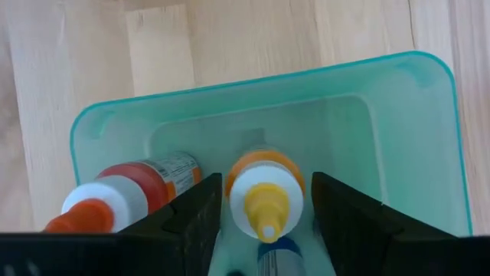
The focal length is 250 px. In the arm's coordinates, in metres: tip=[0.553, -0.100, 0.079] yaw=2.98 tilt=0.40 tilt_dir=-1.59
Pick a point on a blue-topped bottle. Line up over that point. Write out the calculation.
Blue-topped bottle: pixel (279, 251)
Spot straight below the gripper: (270, 183)
Gap right in the picture ≈ 0.007 m
Gap up in the picture ≈ -0.050 m
Picture right, in the arm's axes = (cos(yaw), sin(yaw)) = (cos(2.98), sin(2.98)) = (-0.987, 0.161)
Picture up, in the arm's axes = (-sin(yaw), cos(yaw)) = (-0.161, -0.987)
Move = gap right × picture right + gap up × picture up = 0.007 × (-0.987, 0.161) + (-0.050) × (-0.161, -0.987) = (0.001, 0.050) m
Goal = tip + move = (0.553, -0.100) + (0.001, 0.050) = (0.554, -0.050) m
Length of the move = √(0.001² + 0.050²) = 0.050 m
Already lined up (within 0.02 m)? 0.050 ≥ 0.02, so no
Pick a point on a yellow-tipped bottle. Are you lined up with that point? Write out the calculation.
Yellow-tipped bottle: pixel (266, 203)
Spot straight below the gripper: (270, 183)
Gap right in the picture ≈ -0.002 m
Gap up in the picture ≈ -0.002 m
Picture right, in the arm's axes = (cos(yaw), sin(yaw)) = (cos(2.98), sin(2.98)) = (-0.987, 0.161)
Picture up, in the arm's axes = (-sin(yaw), cos(yaw)) = (-0.161, -0.987)
Move = gap right × picture right + gap up × picture up = -0.002 × (-0.987, 0.161) + (-0.002) × (-0.161, -0.987) = (0.002, 0.002) m
Goal = tip + move = (0.553, -0.100) + (0.002, 0.002) = (0.555, -0.098) m
Length of the move = √(0.002² + 0.002²) = 0.003 m
Lined up (within 0.02 m)? 0.003 < 0.02, so yes
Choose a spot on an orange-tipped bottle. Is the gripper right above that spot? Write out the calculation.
Orange-tipped bottle: pixel (115, 201)
Spot straight below the gripper: (270, 183)
Gap right in the picture ≈ -0.053 m
Gap up in the picture ≈ -0.003 m
Picture right, in the arm's axes = (cos(yaw), sin(yaw)) = (cos(2.98), sin(2.98)) = (-0.987, 0.161)
Picture up, in the arm's axes = (-sin(yaw), cos(yaw)) = (-0.161, -0.987)
Move = gap right × picture right + gap up × picture up = -0.053 × (-0.987, 0.161) + (-0.003) × (-0.161, -0.987) = (0.053, -0.006) m
Goal = tip + move = (0.553, -0.100) + (0.053, -0.006) = (0.606, -0.106) m
Length of the move = √(0.053² + (-0.006)²) = 0.053 m
Lined up (within 0.02 m)? 0.053 ≥ 0.02, so no
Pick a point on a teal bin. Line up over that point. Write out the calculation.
Teal bin: pixel (449, 122)
Spot straight below the gripper: (270, 183)
Gap right in the picture ≈ 0.126 m
Gap up in the picture ≈ 0.034 m
Picture right, in the arm's axes = (cos(yaw), sin(yaw)) = (cos(2.98), sin(2.98)) = (-0.987, 0.161)
Picture up, in the arm's axes = (-sin(yaw), cos(yaw)) = (-0.161, -0.987)
Move = gap right × picture right + gap up × picture up = 0.126 × (-0.987, 0.161) + 0.034 × (-0.161, -0.987) = (-0.130, -0.013) m
Goal = tip + move = (0.553, -0.100) + (-0.130, -0.013) = (0.423, -0.113) m
Length of the move = √((-0.130)² + (-0.013)²) = 0.131 m
Already lined up (within 0.02 m)? 0.131 ≥ 0.02, so no
